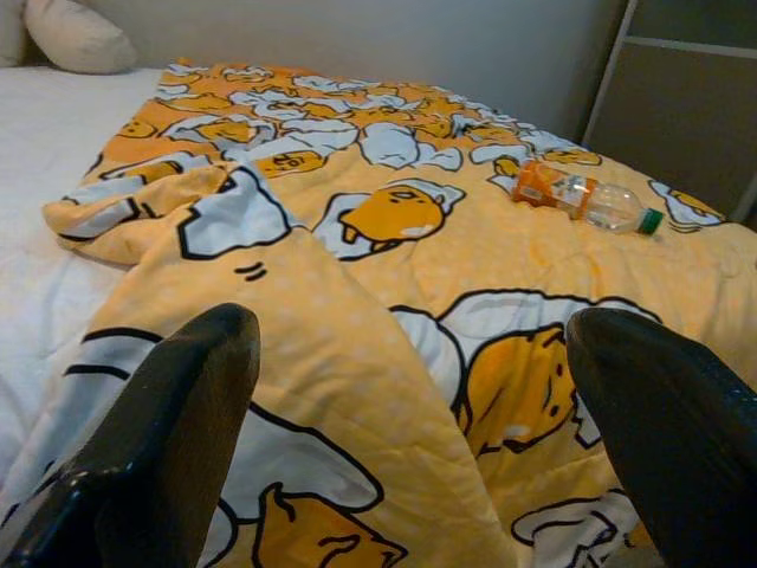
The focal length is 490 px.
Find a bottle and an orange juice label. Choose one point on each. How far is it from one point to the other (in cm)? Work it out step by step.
Bottle: pixel (608, 206), depth ≈ 60.4 cm
Orange juice label: pixel (548, 186), depth ≈ 62.2 cm
Difference in the image plane ≈ 7.5 cm
Depth difference = 62.2 - 60.4 = 1.8 cm
Total distance = sqrt(difference in the image plane^2 + depth difference^2) = sqrt(7.5^2 + 1.8^2) = 7.7 cm
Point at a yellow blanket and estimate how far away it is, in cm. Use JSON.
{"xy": [343, 207], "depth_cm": 55.0}
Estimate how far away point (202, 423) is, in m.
0.072
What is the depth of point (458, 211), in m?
0.595
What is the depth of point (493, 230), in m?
0.564
